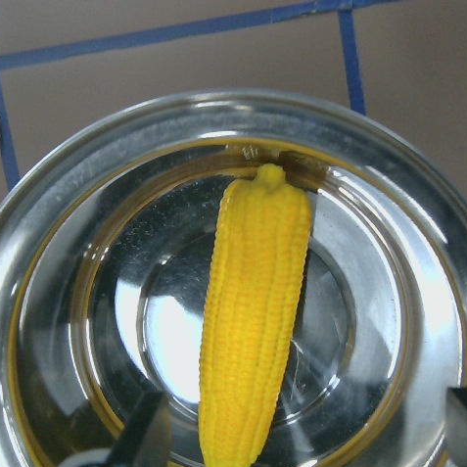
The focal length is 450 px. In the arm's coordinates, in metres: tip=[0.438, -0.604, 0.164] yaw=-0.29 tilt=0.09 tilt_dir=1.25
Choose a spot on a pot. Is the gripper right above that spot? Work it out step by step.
Pot: pixel (82, 296)
Spot straight below the gripper: (294, 348)
Gap right in the image ~ -0.117 m
Gap up in the image ~ 0.026 m
Image right, in the arm's axes = (cos(yaw), sin(yaw)) = (cos(-0.29), sin(-0.29)) = (0.958, -0.286)
Image up, in the arm's axes = (-sin(yaw), cos(yaw)) = (0.286, 0.958)
Move = gap right * image right + gap up * image up = -0.117 * (0.958, -0.286) + 0.026 * (0.286, 0.958) = (-0.105, 0.058) m
Goal = tip + move = (0.438, -0.604) + (-0.105, 0.058) = (0.333, -0.546) m
Distance to move = sqrt((-0.105)**2 + 0.058**2) = 0.120 m
Lined up (within 0.02 m)? 0.120 >= 0.02, so no
